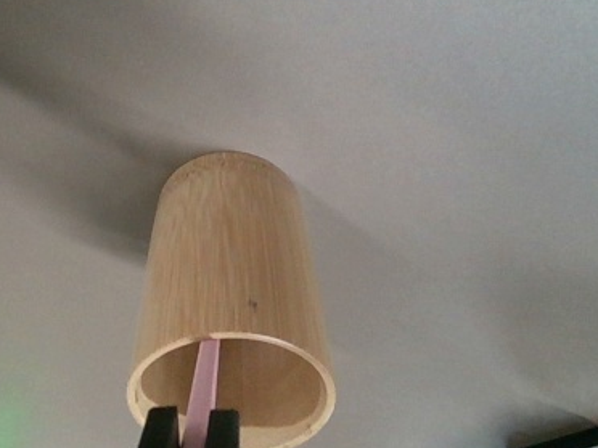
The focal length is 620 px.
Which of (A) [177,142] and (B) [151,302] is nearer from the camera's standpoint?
(B) [151,302]

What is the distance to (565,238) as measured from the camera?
0.368 meters

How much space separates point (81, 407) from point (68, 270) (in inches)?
5.47

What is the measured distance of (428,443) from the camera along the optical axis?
495mm

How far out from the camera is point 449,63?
0.965 ft

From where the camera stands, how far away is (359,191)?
33.7 centimetres

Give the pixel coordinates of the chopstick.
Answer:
[200,403]

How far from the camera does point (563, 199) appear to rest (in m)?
0.350

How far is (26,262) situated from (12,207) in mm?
41

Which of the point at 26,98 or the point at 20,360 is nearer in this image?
the point at 26,98

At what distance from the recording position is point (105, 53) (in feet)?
0.911

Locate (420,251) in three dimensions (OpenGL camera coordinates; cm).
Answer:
(6.9, -1.6, -36.7)

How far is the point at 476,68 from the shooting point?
0.975 feet

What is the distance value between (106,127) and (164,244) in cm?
7.5

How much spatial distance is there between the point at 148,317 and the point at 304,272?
68 millimetres

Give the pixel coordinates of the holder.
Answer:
(237, 307)

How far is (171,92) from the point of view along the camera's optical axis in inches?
11.52

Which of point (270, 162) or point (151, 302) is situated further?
point (270, 162)

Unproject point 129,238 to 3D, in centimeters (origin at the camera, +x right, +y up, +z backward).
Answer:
(-9.7, -0.8, -34.7)
